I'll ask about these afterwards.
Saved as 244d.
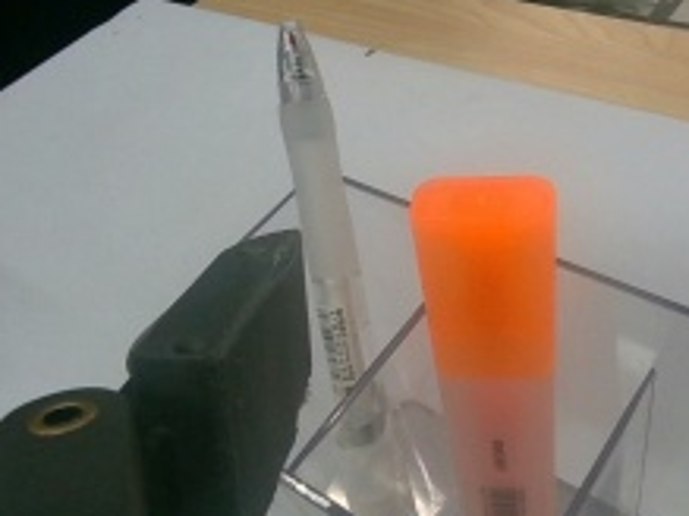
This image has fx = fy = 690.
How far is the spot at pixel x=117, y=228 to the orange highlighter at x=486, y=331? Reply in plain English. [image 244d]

Looks like 25.1 cm.

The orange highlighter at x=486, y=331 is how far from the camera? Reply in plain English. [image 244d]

12.3 cm or so.

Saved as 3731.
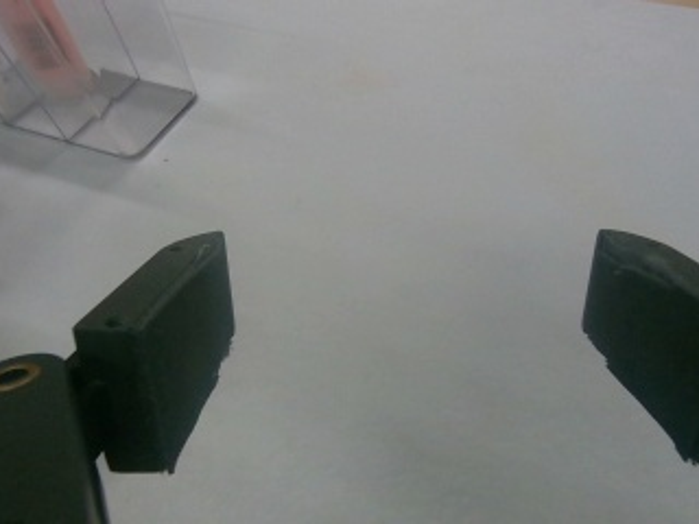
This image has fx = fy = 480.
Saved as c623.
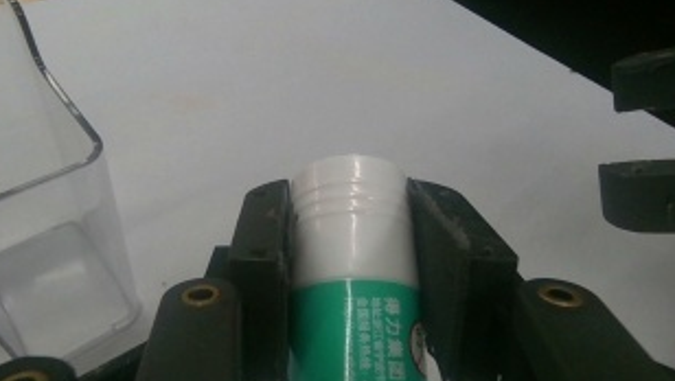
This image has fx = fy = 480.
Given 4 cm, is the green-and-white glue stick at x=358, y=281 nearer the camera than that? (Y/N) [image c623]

N

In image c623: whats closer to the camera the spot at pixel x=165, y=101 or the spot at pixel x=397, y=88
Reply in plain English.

The spot at pixel x=165, y=101 is closest.

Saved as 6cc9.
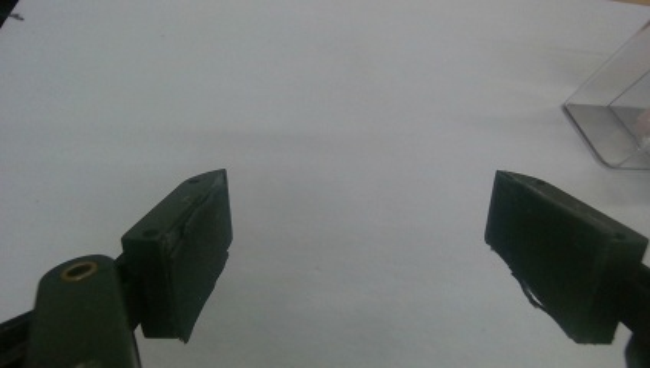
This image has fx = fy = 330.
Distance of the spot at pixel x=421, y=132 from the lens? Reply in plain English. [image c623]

Approximately 28.1 cm.

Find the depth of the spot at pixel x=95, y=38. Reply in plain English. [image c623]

The spot at pixel x=95, y=38 sits about 28.4 cm away.

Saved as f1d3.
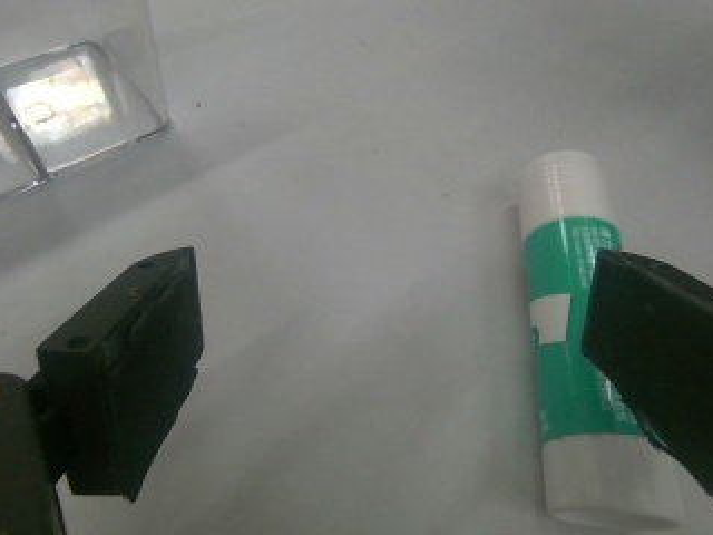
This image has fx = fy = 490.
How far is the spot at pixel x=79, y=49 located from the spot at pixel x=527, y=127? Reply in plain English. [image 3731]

I get 20.6 cm.

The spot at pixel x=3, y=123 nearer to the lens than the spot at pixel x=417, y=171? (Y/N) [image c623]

Y

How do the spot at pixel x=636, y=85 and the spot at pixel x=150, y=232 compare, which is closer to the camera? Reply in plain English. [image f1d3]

The spot at pixel x=150, y=232 is nearer.

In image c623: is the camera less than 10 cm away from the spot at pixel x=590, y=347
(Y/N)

Y

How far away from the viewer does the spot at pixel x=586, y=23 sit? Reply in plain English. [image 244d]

Its depth is about 39.1 cm.

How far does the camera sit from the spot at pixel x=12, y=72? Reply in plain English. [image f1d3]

It's about 16.2 cm away.

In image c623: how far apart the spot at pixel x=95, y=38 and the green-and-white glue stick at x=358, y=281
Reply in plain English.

Close to 27.3 cm.

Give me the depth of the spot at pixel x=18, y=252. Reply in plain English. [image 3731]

Its depth is about 21.4 cm.

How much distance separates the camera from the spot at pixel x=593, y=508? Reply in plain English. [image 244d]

Close to 12.5 cm.

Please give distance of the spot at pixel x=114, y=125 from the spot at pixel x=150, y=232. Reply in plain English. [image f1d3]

Just about 4.4 cm.

